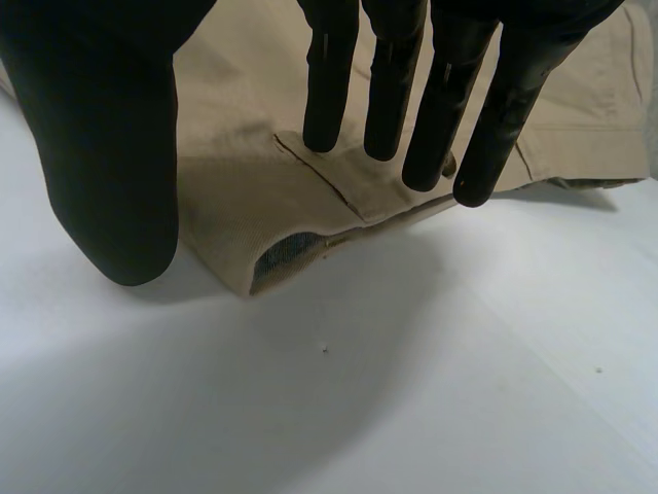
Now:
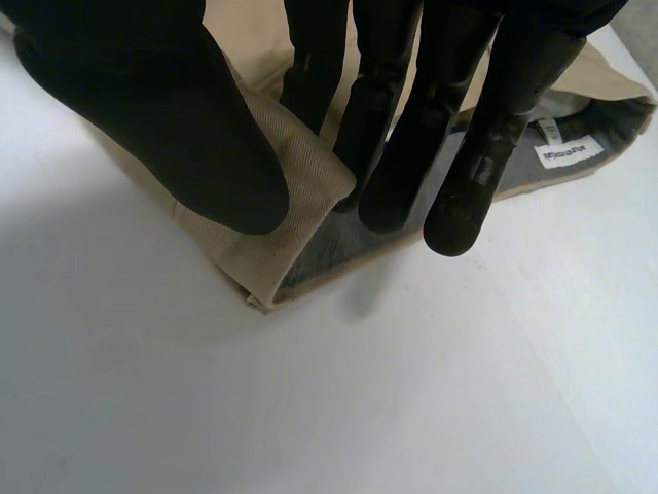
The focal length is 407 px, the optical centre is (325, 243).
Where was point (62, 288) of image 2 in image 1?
out of view
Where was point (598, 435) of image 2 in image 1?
out of view
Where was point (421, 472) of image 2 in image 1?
out of view
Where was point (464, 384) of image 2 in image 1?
out of view
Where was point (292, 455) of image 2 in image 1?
out of view
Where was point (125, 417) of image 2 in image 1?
out of view
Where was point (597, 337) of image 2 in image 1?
out of view
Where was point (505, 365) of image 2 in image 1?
out of view
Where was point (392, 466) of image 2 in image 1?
out of view
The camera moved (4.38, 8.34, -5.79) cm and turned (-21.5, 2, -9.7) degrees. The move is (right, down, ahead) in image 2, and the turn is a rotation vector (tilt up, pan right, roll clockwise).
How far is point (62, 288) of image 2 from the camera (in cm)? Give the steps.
In image 1: out of view, so can't triangulate
Depth ≈ 11.6 cm
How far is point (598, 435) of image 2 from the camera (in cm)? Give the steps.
In image 1: out of view, so can't triangulate
Depth ≈ 19.3 cm
